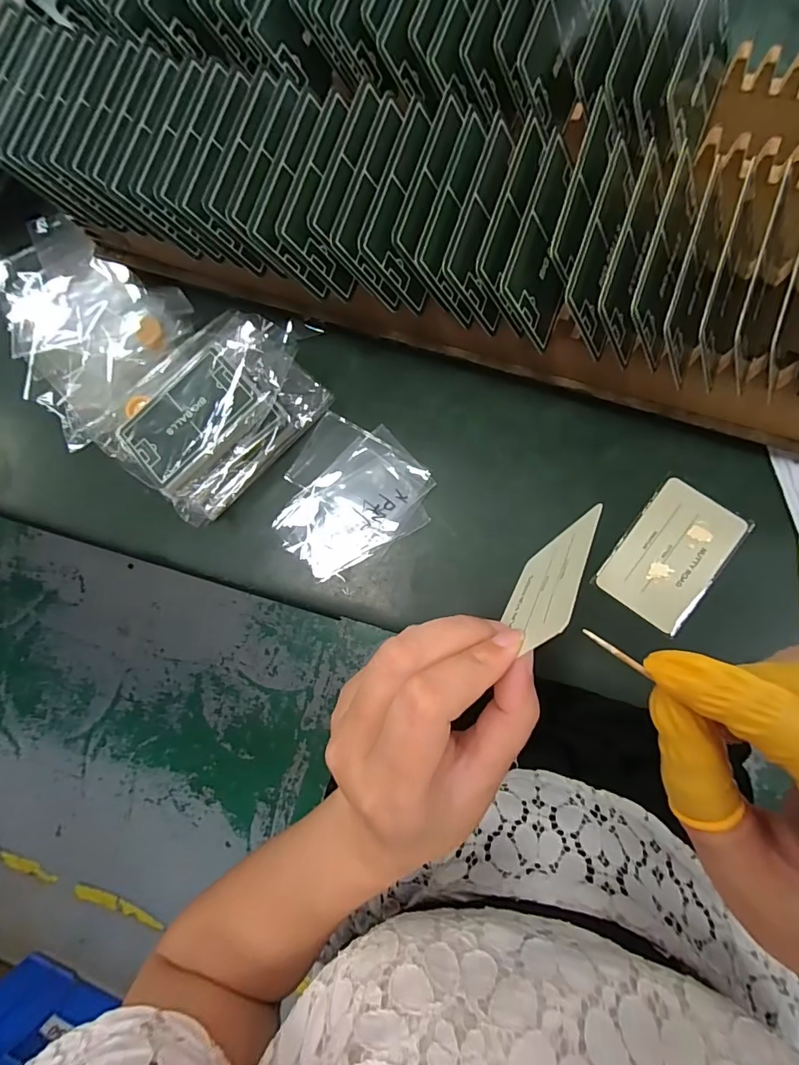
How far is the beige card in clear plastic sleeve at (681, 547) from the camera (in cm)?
27.9
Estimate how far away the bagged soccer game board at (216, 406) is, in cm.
30.5
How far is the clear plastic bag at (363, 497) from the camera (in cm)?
30.8
